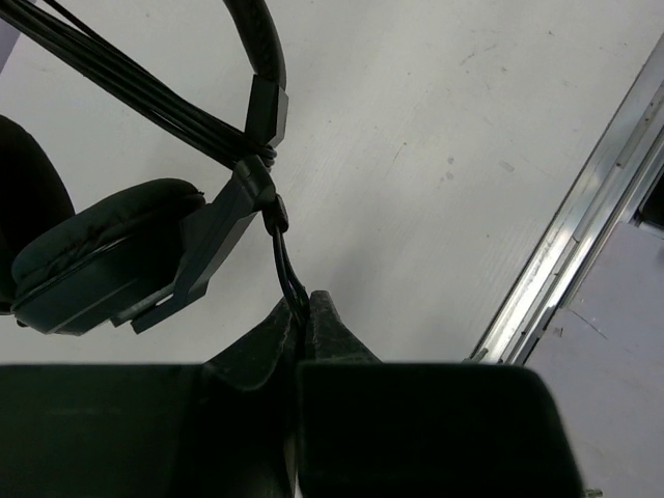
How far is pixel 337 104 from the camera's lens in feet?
1.415

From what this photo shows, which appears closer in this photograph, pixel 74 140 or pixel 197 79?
pixel 197 79

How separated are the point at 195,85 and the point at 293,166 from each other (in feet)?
0.528

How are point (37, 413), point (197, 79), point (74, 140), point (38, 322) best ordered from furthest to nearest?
1. point (74, 140)
2. point (197, 79)
3. point (38, 322)
4. point (37, 413)

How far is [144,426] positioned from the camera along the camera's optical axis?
1.23 inches

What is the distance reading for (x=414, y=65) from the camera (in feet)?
1.355

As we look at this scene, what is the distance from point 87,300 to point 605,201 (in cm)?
41.3

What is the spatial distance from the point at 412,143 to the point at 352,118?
0.227 ft

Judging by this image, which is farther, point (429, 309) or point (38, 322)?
point (429, 309)

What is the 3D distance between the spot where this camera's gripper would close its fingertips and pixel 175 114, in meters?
0.095

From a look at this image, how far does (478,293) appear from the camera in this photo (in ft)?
1.260

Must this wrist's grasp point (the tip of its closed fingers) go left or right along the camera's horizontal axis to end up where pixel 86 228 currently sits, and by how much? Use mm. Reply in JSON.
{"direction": "left", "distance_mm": 92}

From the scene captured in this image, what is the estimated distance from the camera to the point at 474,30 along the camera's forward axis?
40.0cm

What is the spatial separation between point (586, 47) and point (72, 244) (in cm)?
44.6

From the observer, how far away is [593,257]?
0.361 meters

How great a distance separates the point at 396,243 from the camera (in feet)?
1.333

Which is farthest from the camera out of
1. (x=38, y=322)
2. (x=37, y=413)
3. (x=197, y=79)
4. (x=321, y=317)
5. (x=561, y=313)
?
(x=197, y=79)

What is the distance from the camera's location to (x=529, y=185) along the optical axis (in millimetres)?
379

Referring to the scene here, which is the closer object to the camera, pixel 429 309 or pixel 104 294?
pixel 104 294

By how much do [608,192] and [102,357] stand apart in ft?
1.863

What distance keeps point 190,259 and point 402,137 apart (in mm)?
298

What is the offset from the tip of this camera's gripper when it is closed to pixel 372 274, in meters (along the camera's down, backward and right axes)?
(0.005, -0.261, 0.054)

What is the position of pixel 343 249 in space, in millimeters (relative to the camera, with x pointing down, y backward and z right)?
(-4, -419, 20)

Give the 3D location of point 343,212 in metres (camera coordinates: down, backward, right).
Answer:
(-0.042, -0.422, 0.020)

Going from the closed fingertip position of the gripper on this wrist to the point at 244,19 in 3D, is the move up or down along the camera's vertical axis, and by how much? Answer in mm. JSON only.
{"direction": "up", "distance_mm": 110}

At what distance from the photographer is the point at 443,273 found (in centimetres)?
39.3

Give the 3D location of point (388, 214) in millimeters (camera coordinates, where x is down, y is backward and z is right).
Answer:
(-39, -410, 65)
